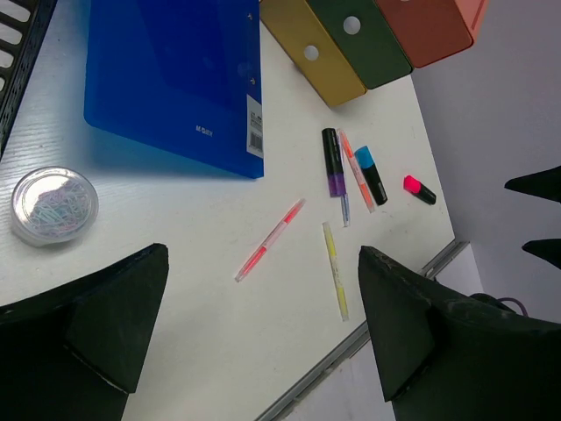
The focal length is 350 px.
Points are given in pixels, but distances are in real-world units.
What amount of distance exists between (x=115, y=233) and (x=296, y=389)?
0.309m

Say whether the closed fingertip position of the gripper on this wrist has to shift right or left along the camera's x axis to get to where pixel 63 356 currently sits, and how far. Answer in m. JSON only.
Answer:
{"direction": "left", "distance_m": 0.043}

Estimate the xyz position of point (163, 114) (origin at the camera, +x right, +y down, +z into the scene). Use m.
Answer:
(-0.094, -0.085, 0.293)

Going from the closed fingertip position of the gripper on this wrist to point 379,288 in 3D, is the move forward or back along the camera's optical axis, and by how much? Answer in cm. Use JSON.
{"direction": "back", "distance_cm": 3.2}

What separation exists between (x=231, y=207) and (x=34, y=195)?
0.211 metres

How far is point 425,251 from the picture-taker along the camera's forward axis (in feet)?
2.281

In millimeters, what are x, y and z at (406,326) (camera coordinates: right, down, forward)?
(36, 31, 94)

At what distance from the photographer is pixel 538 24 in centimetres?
59.9

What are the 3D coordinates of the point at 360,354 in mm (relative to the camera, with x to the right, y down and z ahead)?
(136, 221, 537)

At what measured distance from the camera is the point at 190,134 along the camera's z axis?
1.053 feet

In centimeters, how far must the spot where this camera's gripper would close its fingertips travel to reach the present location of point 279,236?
31.7

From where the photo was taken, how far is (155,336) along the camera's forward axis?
1.157 ft

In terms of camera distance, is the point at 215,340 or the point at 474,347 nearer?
the point at 474,347

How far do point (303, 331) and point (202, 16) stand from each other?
40.2cm

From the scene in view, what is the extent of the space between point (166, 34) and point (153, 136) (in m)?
0.098

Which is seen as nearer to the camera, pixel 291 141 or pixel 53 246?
pixel 53 246

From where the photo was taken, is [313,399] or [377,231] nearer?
[313,399]

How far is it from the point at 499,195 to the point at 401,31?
1.622 feet

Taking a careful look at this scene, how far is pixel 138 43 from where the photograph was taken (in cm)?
27.5

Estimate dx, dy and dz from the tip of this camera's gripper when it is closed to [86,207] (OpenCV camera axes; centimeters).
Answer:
(-15.1, -2.2, 13.5)

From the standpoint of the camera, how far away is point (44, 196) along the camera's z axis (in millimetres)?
262

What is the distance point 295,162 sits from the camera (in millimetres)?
499

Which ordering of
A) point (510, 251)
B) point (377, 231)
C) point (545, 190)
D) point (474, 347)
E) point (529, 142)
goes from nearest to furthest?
point (474, 347) → point (545, 190) → point (377, 231) → point (529, 142) → point (510, 251)

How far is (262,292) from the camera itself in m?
0.440

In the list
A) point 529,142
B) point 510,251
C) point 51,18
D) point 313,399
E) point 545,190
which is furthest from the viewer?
point 510,251

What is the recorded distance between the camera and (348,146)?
56.7 cm

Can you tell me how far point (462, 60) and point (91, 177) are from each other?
729mm
